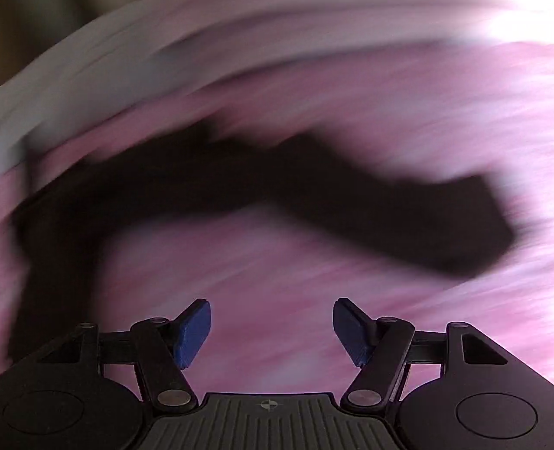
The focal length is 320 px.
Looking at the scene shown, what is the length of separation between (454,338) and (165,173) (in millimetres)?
504

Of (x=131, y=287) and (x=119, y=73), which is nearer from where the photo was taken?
(x=131, y=287)

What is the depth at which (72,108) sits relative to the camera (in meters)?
0.64

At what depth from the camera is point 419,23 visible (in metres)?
0.50

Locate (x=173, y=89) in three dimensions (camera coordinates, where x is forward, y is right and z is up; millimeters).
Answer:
(641, -223, 297)

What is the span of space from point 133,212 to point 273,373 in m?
0.33

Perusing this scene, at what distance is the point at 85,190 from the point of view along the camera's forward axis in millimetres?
537

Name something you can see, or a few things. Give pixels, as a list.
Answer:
- pink bedspread (421,122)

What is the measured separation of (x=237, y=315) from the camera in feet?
1.15

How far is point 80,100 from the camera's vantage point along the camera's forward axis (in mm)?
634

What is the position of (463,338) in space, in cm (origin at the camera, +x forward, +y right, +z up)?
(7.8, 5.4, -3.2)

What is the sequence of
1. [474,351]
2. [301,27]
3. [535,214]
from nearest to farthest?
1. [474,351]
2. [535,214]
3. [301,27]

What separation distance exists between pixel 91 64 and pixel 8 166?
0.36 meters

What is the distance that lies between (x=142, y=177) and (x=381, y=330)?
1.681 ft

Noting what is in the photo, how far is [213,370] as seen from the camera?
317mm

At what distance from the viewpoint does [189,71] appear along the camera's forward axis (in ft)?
1.99

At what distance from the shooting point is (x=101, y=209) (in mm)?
493

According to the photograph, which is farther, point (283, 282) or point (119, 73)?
point (119, 73)
